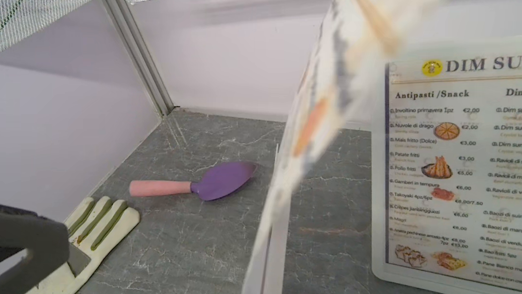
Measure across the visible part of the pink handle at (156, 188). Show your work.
Actual span ~ 10.1 cm
Opposite edges: (129, 188), (190, 188)
Span in the image = 190 - 129 = 61 px
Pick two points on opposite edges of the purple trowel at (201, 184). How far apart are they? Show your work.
Actual span ~ 18.5 cm
Opposite edges: (141, 196), (252, 174)
Span in the image = sqrt((252 - 141)**2 + (196 - 174)**2) = 113 px
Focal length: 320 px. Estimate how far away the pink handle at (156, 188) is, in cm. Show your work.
Distance from the camera = focal length * actual span / span in the image = 320 * 10.1 / 61 = 53.0 cm
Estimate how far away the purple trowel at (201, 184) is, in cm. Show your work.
Distance from the camera = focal length * actual span / span in the image = 320 * 18.5 / 113 = 52.4 cm
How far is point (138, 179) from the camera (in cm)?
60.4
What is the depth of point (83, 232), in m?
0.531
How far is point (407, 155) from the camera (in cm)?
27.7
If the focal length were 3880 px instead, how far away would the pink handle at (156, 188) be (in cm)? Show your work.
Distance from the camera = focal length * actual span / span in the image = 3880 * 10.1 / 61 = 642.4 cm
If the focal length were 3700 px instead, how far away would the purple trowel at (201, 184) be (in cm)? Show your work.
Distance from the camera = focal length * actual span / span in the image = 3700 * 18.5 / 113 = 605.8 cm
